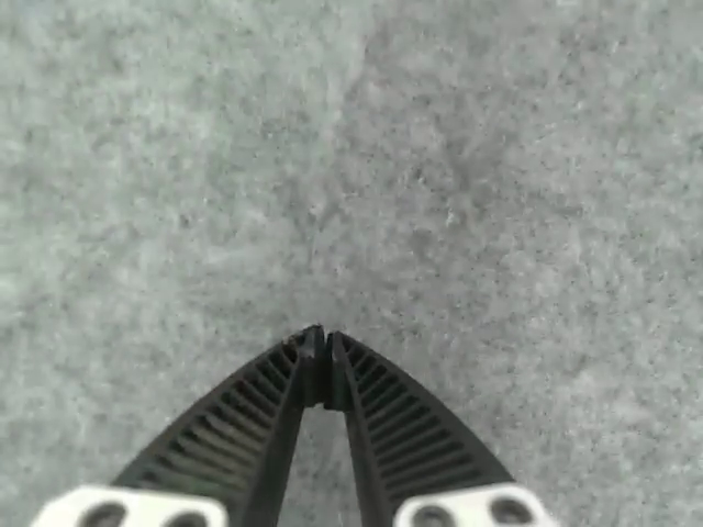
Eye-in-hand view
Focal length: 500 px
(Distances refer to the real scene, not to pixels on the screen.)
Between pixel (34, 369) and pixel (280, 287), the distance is 64 millimetres.
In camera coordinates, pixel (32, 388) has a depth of 124 millimetres.
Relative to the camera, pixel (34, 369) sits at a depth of 124 millimetres.
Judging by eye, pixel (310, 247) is 137 millimetres from the camera.
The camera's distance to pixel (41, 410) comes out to 124 millimetres.
